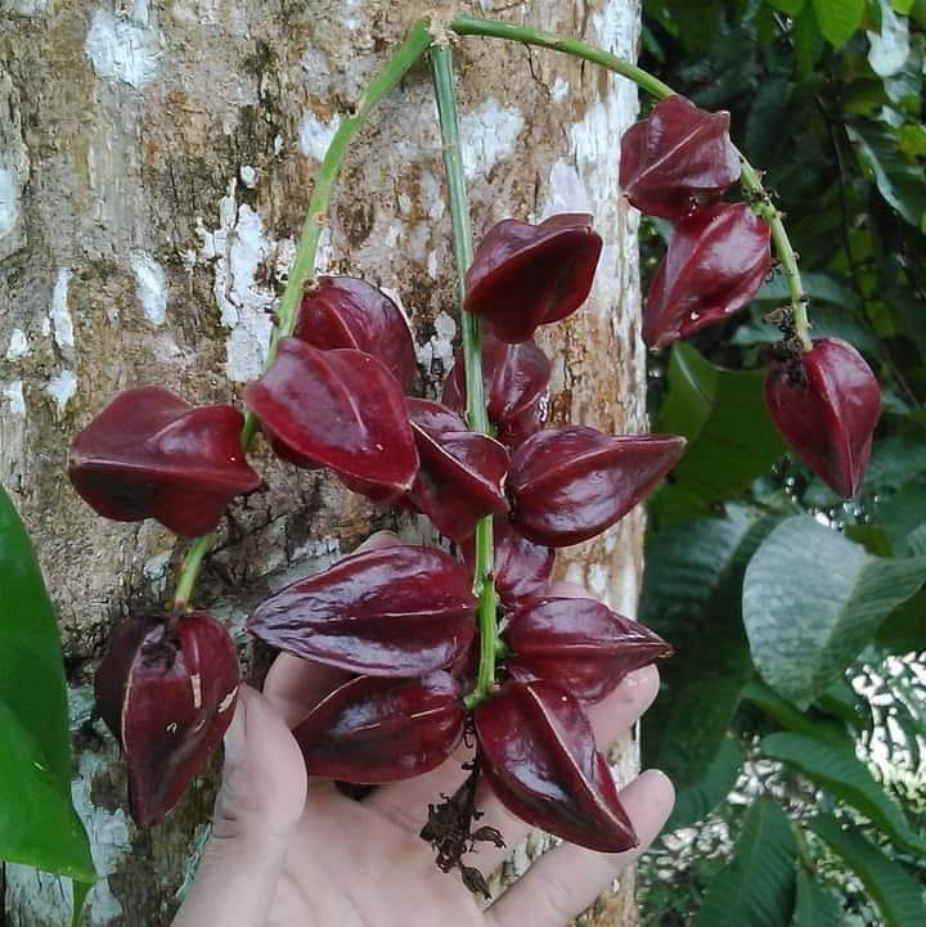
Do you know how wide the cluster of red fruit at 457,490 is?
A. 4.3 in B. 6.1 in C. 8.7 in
C
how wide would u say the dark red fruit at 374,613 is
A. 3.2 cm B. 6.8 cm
A
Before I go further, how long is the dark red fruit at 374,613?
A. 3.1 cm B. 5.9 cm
B
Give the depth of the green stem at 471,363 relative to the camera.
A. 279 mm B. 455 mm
B
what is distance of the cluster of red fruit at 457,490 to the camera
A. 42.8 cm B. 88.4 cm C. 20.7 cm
A
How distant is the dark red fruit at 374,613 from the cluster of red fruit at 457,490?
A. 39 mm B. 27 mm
A
